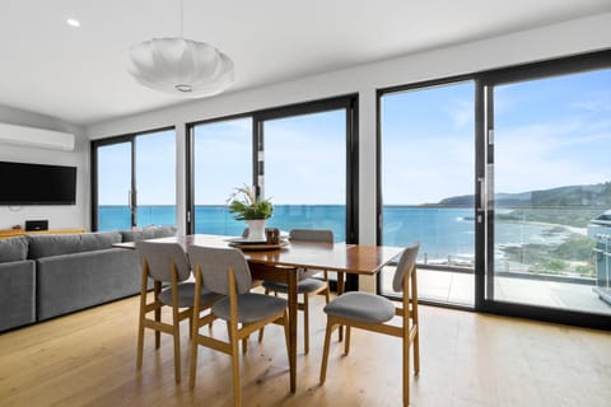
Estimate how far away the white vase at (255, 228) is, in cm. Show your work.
Endpoints: (256, 219), (256, 241)
Actual span: about 15.5 cm
Span in pixels = 241 - 219 = 22 px
Focal length: about 310 px
Depth = focal length * actual span / span in pixels = 310 * 15.5 / 22 = 218.4 cm
